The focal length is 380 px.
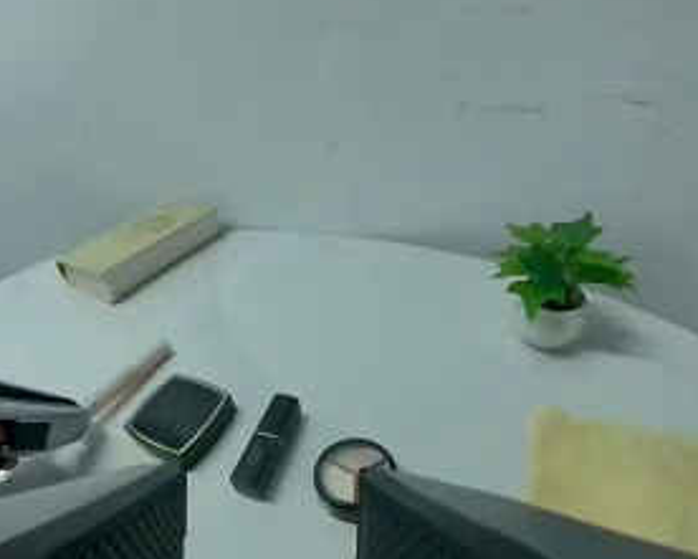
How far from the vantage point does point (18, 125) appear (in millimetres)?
677

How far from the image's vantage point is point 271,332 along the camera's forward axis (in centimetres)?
36.3

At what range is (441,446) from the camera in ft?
0.810

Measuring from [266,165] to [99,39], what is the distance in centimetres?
37.7

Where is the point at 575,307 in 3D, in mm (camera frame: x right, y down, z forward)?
(180, 21, 291)

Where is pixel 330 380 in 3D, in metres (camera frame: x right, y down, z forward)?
(-0.014, 0.082, 0.305)

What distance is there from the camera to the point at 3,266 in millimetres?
1115

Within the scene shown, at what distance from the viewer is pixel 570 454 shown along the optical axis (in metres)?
0.229

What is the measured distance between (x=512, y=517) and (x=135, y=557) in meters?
0.080

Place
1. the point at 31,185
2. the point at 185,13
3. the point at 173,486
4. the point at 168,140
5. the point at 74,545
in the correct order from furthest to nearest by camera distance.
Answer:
the point at 31,185
the point at 168,140
the point at 185,13
the point at 173,486
the point at 74,545

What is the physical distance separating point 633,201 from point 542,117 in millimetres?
138

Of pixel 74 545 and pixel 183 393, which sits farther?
pixel 183 393

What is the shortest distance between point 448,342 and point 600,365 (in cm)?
13.0

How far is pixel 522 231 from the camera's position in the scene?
1.033ft

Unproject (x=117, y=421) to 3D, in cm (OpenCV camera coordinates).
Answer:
(-18.8, 11.8, 26.7)

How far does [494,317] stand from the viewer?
36.2 cm

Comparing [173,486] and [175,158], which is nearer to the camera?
[173,486]

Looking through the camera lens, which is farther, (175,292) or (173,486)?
(175,292)

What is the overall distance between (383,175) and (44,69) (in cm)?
71.0

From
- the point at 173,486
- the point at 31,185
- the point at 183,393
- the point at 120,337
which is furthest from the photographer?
the point at 31,185

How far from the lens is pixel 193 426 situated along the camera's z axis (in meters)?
0.243

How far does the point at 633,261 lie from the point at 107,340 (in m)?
0.611

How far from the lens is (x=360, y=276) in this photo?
1.451 feet
